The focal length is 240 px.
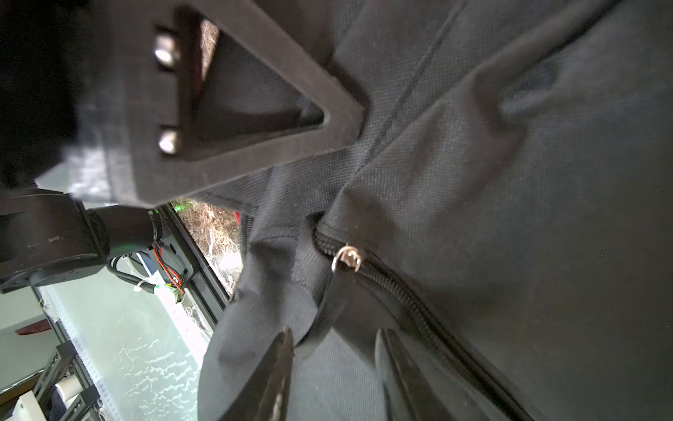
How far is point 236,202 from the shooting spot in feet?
0.347

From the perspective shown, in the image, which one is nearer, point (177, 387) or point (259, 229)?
point (259, 229)

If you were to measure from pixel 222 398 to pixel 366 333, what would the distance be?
4.08 inches

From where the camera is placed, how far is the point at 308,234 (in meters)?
0.111

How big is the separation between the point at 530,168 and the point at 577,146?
13 millimetres

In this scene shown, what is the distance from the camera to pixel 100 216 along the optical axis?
286 mm

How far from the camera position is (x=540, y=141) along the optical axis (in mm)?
78

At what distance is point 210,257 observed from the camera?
1.038ft

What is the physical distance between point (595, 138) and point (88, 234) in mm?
411

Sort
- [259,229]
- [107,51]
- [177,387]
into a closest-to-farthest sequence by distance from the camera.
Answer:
[107,51] < [259,229] < [177,387]

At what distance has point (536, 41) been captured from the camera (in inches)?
2.74

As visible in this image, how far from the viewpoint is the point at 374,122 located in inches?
3.59

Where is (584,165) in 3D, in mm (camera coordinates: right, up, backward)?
(80, 13, -75)

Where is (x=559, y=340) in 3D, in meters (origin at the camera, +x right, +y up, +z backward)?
(0.083, -0.045, -0.087)

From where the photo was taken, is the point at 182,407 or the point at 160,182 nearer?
the point at 160,182

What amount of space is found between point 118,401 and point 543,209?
0.759 m

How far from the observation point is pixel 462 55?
7.6cm
